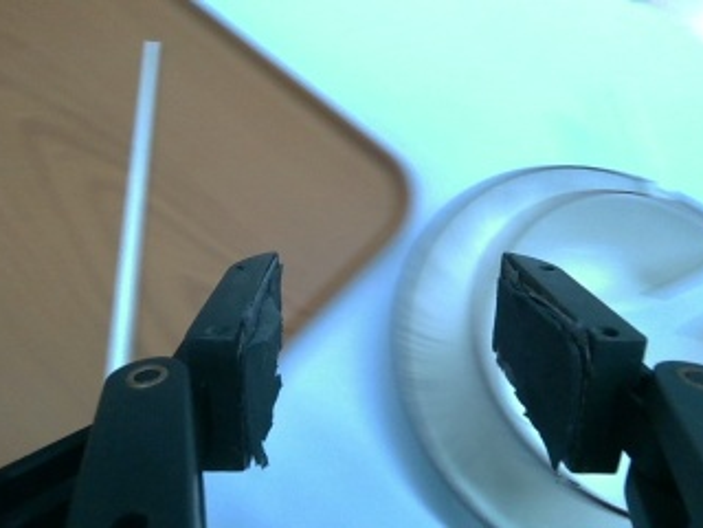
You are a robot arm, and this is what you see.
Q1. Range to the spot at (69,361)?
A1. Close to 219mm.

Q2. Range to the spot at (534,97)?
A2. Close to 296mm.

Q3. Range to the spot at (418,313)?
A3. Close to 211mm.

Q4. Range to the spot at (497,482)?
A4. Close to 185mm.

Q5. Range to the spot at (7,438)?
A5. Close to 205mm.

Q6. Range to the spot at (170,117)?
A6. Close to 274mm.

